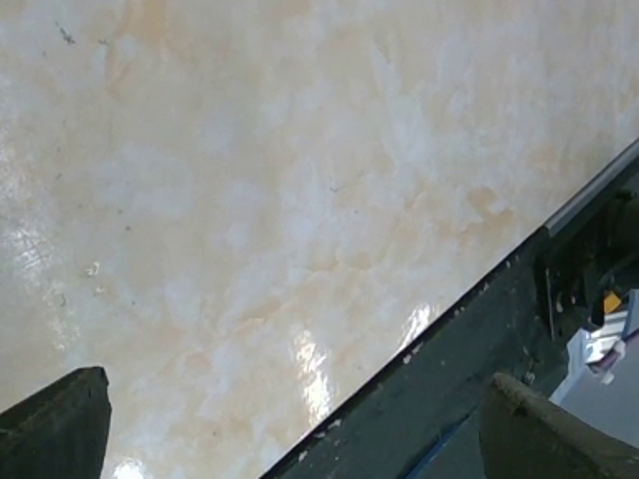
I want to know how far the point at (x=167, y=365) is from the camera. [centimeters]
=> around 23.9 centimetres
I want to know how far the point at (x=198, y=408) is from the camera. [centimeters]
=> around 25.2 centimetres
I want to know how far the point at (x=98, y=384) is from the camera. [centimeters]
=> around 14.1 centimetres
